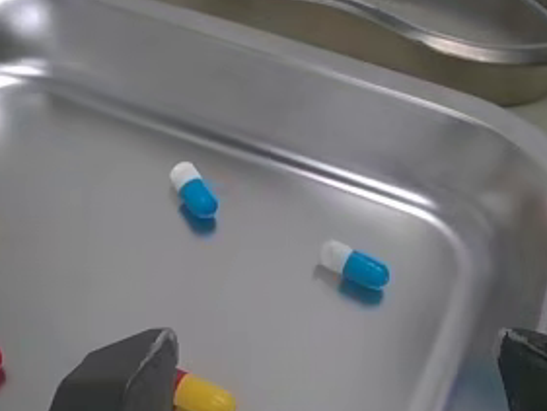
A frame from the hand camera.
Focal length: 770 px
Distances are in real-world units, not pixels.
distance from pixel (230, 295) to pixel (497, 59) = 11.7 cm
pixel (291, 215) range from camera = 20.9 cm
more distant: pixel (154, 86) or the red-yellow capsule at (203, 396) = pixel (154, 86)
distance the red-yellow capsule at (203, 396) to pixel (154, 86) = 11.0 cm
true distance pixel (69, 263) to pixel (291, 215) = 6.0 cm
pixel (139, 162) distance from viewpoint = 22.0 cm
pixel (139, 162) / pixel (100, 84) distance = 3.5 cm
